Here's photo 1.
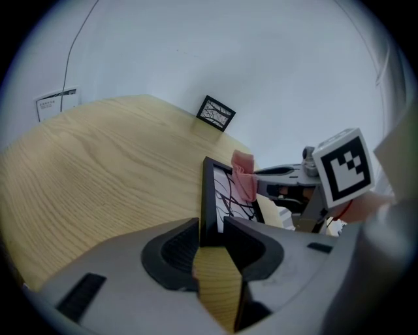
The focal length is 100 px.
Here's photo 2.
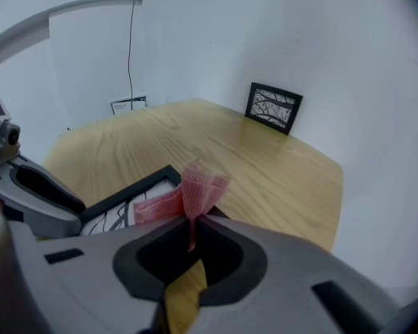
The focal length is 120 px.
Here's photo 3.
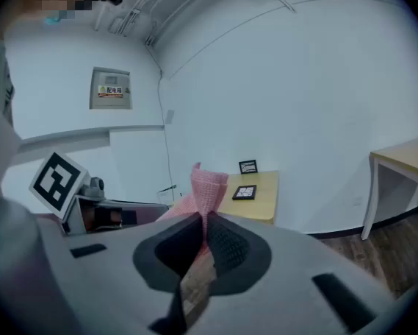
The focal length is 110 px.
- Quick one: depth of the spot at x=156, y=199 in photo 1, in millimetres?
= 103
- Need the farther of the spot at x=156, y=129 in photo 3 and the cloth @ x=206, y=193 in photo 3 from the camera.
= spot at x=156, y=129 in photo 3
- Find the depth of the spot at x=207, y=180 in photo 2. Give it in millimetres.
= 105
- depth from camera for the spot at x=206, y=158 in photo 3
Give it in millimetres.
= 1166
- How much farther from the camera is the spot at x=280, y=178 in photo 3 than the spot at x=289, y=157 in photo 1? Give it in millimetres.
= 286
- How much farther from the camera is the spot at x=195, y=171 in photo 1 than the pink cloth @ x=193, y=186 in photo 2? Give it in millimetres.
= 66
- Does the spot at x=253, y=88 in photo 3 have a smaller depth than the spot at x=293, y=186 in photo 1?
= no
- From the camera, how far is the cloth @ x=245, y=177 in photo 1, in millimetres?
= 164
